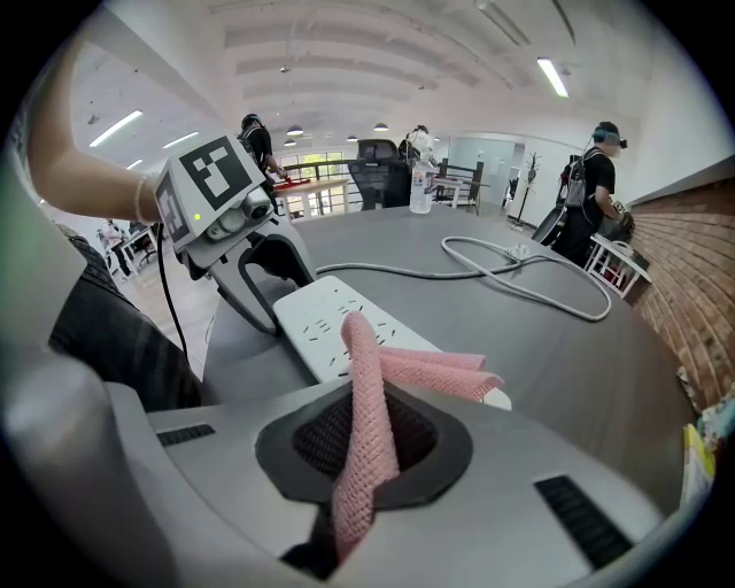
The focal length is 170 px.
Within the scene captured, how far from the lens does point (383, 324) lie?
154 millimetres

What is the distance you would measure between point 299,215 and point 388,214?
298.6 cm

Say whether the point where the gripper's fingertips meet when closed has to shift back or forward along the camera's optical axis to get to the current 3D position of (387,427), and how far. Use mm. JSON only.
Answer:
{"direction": "back", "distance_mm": 38}

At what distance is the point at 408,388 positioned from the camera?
9.0 centimetres

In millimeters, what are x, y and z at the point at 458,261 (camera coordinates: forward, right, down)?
(304, 169, -55)

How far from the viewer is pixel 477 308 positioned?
8.17 inches

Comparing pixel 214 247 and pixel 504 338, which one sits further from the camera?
pixel 504 338

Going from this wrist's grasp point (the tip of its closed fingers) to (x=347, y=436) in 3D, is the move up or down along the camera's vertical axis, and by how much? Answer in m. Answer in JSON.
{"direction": "down", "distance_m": 0.023}

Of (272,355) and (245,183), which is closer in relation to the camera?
(245,183)

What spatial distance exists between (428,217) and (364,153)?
0.99 meters

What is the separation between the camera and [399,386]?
0.301 feet

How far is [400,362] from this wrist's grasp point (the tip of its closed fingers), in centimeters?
3.3

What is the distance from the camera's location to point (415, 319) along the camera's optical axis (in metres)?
0.20

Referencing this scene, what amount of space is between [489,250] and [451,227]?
5.86 inches

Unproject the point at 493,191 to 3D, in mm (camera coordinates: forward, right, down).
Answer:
(4066, 3678, -2965)

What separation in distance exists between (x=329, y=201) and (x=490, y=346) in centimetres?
366.6

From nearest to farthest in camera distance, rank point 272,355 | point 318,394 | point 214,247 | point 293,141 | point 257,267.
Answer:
point 318,394
point 214,247
point 272,355
point 257,267
point 293,141

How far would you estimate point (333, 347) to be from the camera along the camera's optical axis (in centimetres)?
13.6

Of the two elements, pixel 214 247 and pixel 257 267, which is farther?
pixel 257 267

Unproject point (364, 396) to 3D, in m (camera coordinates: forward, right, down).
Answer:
(0.078, -0.003, 0.054)

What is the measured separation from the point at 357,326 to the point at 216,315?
0.757 ft

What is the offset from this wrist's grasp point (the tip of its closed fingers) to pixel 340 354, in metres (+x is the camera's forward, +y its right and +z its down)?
(0.025, -0.017, -0.002)

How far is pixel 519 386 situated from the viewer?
0.400ft

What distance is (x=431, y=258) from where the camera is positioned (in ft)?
1.01

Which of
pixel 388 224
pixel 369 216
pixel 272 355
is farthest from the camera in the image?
pixel 369 216

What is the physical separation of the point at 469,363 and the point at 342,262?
0.25 m

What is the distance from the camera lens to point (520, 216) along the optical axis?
348.8 cm
